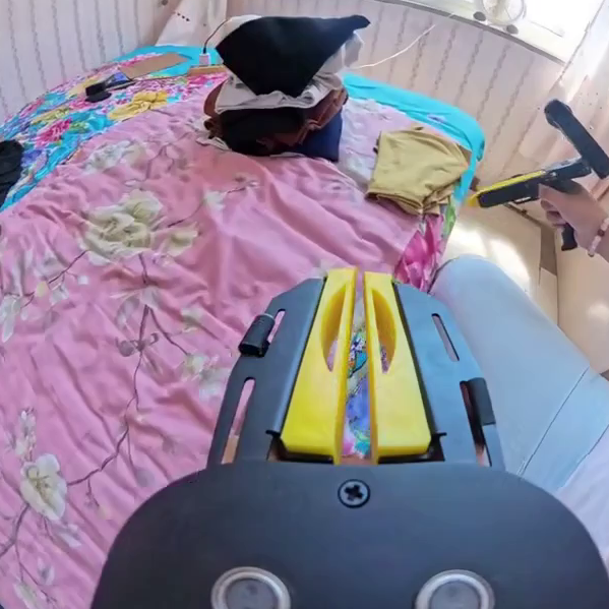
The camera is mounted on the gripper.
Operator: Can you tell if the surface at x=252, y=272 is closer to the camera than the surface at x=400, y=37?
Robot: Yes.
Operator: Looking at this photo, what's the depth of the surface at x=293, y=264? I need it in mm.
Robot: Roughly 450 mm.
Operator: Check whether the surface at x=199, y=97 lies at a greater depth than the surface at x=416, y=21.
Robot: No.
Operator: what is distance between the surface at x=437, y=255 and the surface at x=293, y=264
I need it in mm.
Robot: Roughly 312 mm.
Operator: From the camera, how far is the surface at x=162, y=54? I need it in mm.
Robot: Roughly 1213 mm.
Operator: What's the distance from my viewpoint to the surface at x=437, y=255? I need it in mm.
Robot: Roughly 546 mm.
